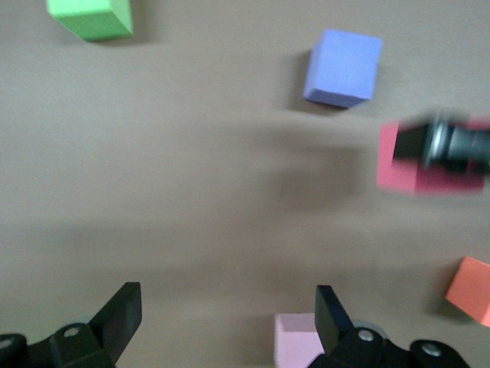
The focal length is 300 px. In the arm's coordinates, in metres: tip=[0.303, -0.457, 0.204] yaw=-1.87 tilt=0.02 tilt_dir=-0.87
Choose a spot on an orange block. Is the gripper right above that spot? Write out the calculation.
Orange block: pixel (471, 290)
Where the gripper would land: (237, 225)
Error right in the image ≈ 0.281 m
Error up in the image ≈ -0.082 m
Image right, in the arm's axes = (cos(yaw), sin(yaw)) = (cos(-1.87), sin(-1.87)) = (-0.295, -0.956)
Image up, in the arm's axes = (-sin(yaw), cos(yaw)) = (0.956, -0.295)
Move = error right × image right + error up × image up = 0.281 × (-0.295, -0.956) + (-0.082) × (0.956, -0.295) = (-0.161, -0.244) m
New position = tip + move = (0.303, -0.457) + (-0.161, -0.244) = (0.142, -0.701) m
Length of the move = √((-0.161)² + (-0.244)²) = 0.292 m
Lined up (within 0.02 m)? 0.292 ≥ 0.02, so no
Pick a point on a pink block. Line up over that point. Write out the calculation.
Pink block: pixel (298, 341)
Where the gripper would land: (237, 225)
Error right in the image ≈ 0.066 m
Error up in the image ≈ -0.125 m
Image right, in the arm's axes = (cos(yaw), sin(yaw)) = (cos(-1.87), sin(-1.87)) = (-0.295, -0.956)
Image up, in the arm's axes = (-sin(yaw), cos(yaw)) = (0.956, -0.295)
Move = error right × image right + error up × image up = 0.066 × (-0.295, -0.956) + (-0.125) × (0.956, -0.295) = (-0.139, -0.026) m
New position = tip + move = (0.303, -0.457) + (-0.139, -0.026) = (0.164, -0.483) m
Length of the move = √((-0.139)² + (-0.026)²) = 0.141 m
Lined up before moving (within 0.02 m)? 0.141 ≥ 0.02, so no
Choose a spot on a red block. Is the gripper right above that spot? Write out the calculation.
Red block: pixel (429, 172)
Where the gripper would land: (237, 225)
Error right in the image ≈ 0.132 m
Error up in the image ≈ 0.066 m
Image right, in the arm's axes = (cos(yaw), sin(yaw)) = (cos(-1.87), sin(-1.87)) = (-0.295, -0.956)
Image up, in the arm's axes = (-sin(yaw), cos(yaw)) = (0.956, -0.295)
Move = error right × image right + error up × image up = 0.132 × (-0.295, -0.956) + 0.066 × (0.956, -0.295) = (0.024, -0.146) m
New position = tip + move = (0.303, -0.457) + (0.024, -0.146) = (0.327, -0.603) m
Length of the move = √(0.024² + (-0.146)²) = 0.148 m
Lined up (within 0.02 m)? 0.148 ≥ 0.02, so no
